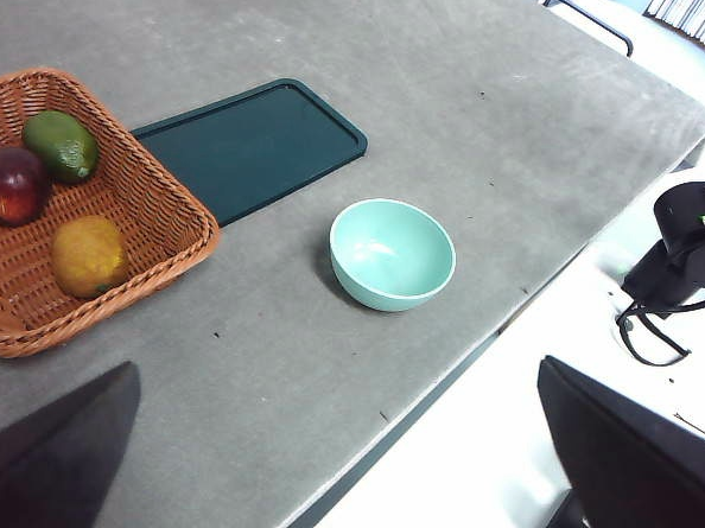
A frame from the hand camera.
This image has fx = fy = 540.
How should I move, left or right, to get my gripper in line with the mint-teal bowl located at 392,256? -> right
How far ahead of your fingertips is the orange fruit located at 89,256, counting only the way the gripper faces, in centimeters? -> roughly 29.1 cm
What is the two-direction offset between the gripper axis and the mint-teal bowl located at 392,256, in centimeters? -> 5.1 cm to the right, 13.2 cm down
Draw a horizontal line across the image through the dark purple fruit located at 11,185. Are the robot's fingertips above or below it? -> below
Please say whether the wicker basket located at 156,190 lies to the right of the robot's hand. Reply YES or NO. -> NO
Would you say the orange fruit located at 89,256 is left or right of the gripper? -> left
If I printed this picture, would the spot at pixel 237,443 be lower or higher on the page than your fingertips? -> lower
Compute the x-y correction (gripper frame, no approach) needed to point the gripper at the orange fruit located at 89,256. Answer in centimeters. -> 20.0 cm to the left, 8.8 cm down
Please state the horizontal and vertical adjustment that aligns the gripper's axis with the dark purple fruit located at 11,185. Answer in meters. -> 0.275 m to the left, 0.042 m down
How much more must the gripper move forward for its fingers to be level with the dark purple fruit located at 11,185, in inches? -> roughly 13.1 in
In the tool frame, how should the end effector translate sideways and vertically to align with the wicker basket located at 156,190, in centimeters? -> 16.9 cm to the left, 5.5 cm down
